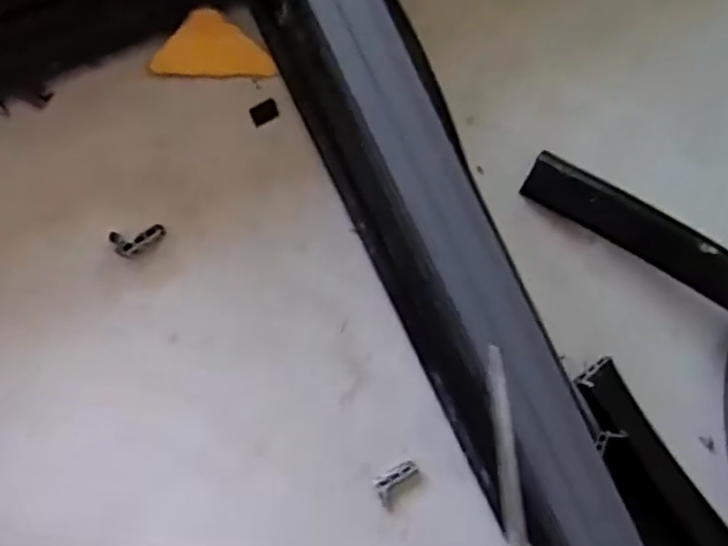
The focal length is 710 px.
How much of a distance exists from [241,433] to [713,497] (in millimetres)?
307

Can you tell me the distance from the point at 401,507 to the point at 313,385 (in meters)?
0.094

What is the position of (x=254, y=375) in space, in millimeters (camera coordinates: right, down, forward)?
(-66, 62, 432)

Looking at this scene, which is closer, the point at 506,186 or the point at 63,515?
the point at 63,515

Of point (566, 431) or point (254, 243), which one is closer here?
point (566, 431)

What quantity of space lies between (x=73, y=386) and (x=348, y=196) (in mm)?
195

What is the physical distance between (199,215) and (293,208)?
56 millimetres

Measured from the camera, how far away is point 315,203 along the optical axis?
0.436 meters

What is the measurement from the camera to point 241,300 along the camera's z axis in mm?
432

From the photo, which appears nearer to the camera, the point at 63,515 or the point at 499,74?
the point at 63,515

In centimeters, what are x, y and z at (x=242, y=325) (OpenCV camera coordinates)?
(-7.4, 3.2, 43.2)

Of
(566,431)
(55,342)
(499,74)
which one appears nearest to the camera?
(566,431)

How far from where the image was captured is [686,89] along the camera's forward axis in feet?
1.549

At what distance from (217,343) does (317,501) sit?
4.50 inches

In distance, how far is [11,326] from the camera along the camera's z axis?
16.41 inches

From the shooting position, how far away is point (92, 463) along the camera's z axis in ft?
1.355

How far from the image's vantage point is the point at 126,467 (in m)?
0.417

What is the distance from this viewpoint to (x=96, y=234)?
42.4 cm

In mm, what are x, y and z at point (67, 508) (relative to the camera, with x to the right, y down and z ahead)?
(-169, 134, 409)

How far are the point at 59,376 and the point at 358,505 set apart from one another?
0.193m

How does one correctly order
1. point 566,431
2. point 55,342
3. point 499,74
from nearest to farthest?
point 566,431, point 55,342, point 499,74

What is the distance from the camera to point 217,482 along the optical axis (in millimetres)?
427

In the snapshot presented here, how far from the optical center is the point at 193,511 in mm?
423
